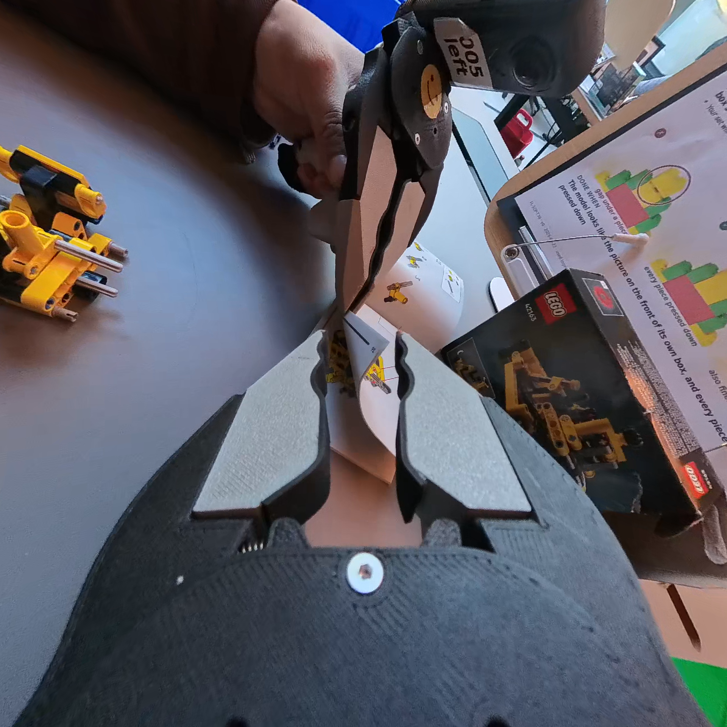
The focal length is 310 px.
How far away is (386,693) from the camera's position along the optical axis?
3.8 cm

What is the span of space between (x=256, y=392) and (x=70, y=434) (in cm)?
11.3

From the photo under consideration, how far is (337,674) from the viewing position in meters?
0.040

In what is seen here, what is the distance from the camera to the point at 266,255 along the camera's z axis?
0.230 m

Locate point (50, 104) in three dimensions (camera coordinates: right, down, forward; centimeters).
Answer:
(-19.8, -16.4, 19.3)

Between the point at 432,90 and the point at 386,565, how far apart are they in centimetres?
24.3

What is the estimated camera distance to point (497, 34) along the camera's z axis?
0.148 meters

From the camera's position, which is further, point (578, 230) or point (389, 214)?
point (578, 230)

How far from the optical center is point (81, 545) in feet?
0.421

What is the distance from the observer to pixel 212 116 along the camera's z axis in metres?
0.232

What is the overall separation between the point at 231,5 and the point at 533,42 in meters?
0.173

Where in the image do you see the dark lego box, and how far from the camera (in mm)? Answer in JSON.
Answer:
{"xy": [570, 385], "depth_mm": 190}

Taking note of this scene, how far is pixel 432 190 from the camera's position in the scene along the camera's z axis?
217 millimetres

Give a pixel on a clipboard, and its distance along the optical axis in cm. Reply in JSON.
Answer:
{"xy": [507, 220], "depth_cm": 28.4}

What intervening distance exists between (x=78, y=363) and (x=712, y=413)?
39.2 centimetres

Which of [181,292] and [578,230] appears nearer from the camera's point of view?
[181,292]

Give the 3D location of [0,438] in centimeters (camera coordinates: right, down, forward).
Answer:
(-15.4, 3.2, 12.9)

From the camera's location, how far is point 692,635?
30.6 centimetres

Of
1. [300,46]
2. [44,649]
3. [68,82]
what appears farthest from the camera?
[68,82]
